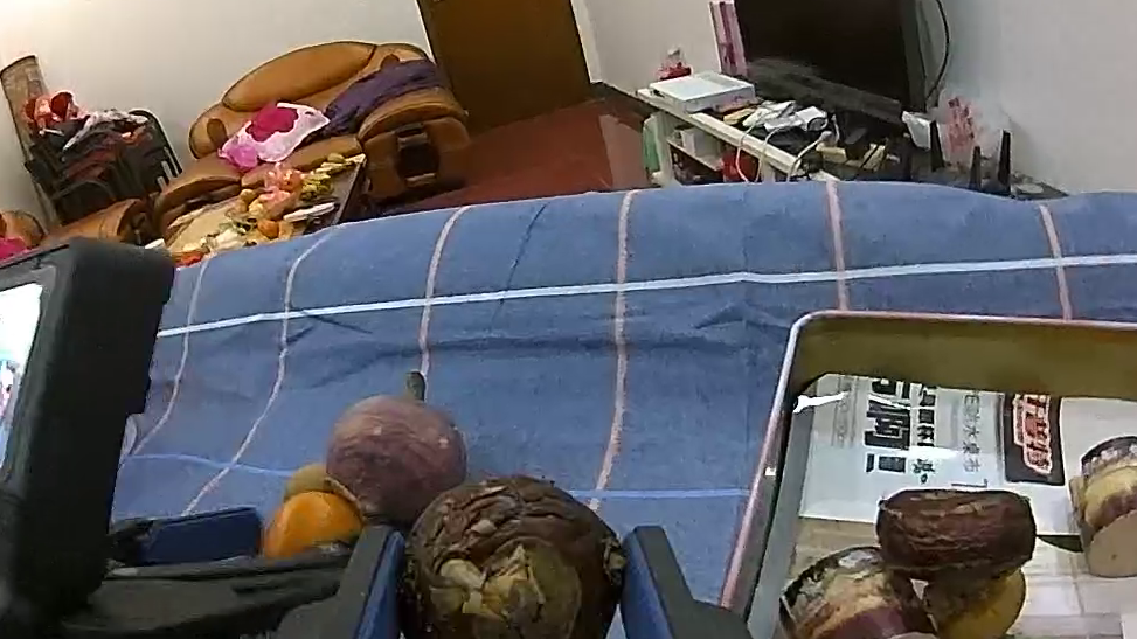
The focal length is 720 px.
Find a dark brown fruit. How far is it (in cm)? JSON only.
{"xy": [508, 598], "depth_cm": 10.3}
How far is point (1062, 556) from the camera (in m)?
0.162
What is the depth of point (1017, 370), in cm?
20.0
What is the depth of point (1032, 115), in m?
1.046
